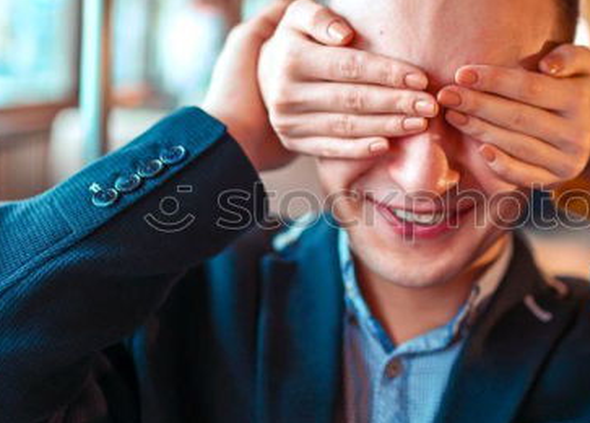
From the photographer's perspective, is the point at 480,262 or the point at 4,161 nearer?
the point at 480,262

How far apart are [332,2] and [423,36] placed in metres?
0.15

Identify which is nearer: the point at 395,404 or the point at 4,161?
the point at 395,404

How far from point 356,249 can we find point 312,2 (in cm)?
29

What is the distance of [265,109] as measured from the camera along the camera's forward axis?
1.06 m

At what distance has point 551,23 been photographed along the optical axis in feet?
3.40

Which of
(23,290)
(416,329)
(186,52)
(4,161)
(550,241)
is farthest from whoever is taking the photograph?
(186,52)

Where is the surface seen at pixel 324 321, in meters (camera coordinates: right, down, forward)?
(0.04, 0.13, 1.11)

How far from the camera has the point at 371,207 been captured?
1042 mm

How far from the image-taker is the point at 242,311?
113 cm

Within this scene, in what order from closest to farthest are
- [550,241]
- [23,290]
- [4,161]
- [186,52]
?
[23,290] → [550,241] → [4,161] → [186,52]

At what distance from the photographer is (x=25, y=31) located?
5.70m

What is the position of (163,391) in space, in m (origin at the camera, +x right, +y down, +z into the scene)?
(-0.15, 0.21, 1.10)

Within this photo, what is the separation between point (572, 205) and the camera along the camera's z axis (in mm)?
1208

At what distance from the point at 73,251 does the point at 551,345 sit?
1.82ft

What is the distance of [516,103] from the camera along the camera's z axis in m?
0.92

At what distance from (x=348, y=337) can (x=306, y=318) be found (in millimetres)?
61

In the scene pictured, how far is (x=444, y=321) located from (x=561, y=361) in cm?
15

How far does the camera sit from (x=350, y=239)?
1100 millimetres

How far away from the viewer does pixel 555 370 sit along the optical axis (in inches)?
41.4

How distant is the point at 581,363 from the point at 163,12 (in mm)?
7057

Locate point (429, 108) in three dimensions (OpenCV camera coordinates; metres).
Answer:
(0.14, -0.10, 0.90)

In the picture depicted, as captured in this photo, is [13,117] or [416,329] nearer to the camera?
[416,329]
